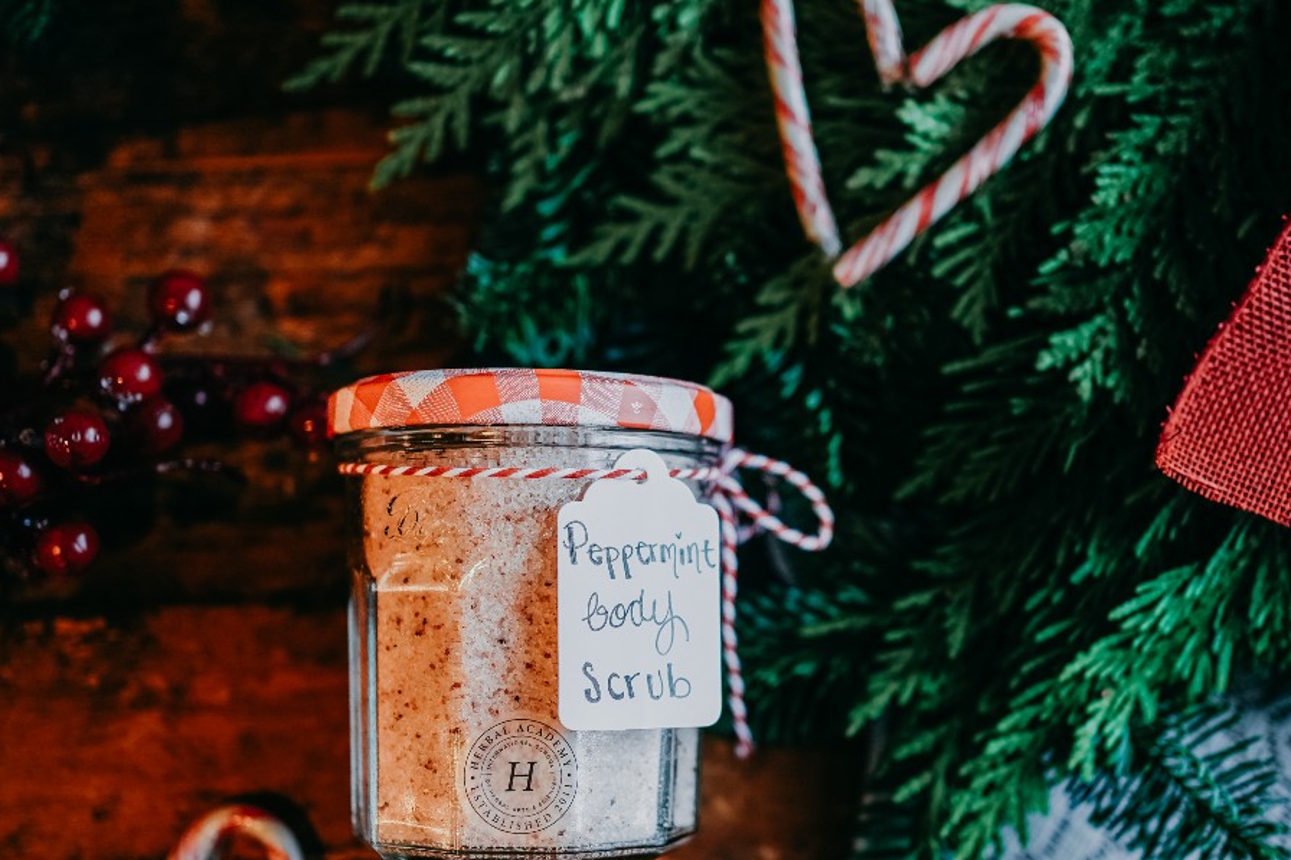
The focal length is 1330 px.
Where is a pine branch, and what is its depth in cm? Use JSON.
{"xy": [1195, 798], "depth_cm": 29.9}
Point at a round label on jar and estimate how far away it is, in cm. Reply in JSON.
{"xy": [522, 775], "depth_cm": 26.3}
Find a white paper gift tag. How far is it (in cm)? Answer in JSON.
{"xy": [639, 602], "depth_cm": 26.2}
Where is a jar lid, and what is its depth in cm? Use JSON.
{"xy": [532, 402], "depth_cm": 25.6}
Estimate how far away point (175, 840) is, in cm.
33.2
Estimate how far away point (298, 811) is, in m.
0.334
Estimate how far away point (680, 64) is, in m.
0.307
